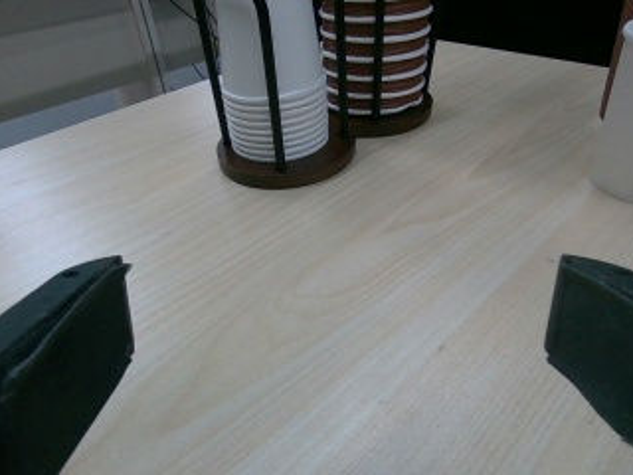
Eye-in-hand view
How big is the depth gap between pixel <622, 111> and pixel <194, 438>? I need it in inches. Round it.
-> 3 in
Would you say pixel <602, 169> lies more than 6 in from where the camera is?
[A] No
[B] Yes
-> B
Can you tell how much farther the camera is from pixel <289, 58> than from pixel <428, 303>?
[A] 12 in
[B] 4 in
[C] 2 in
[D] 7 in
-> C
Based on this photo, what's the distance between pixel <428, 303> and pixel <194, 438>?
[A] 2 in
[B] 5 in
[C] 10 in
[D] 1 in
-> B
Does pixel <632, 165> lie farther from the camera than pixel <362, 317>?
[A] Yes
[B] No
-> A
